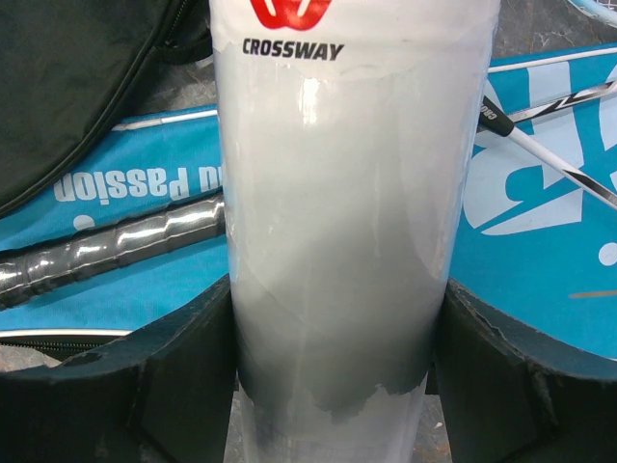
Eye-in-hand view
Prompt: What's the straight-line gap from fingertip to the blue cover at pixel (555,259)?
Response: approximately 7.1in

Prompt: After going 0.6in forward, am I still short of the grey racket handle? (yes/no)
Response: yes

Prompt: How big is the gap between the gripper tips and the black cover at pixel (44,63)?
Response: approximately 7.0in

Prompt: how much to nudge the hand left or right for the grey racket handle
Response: left by 6.0in

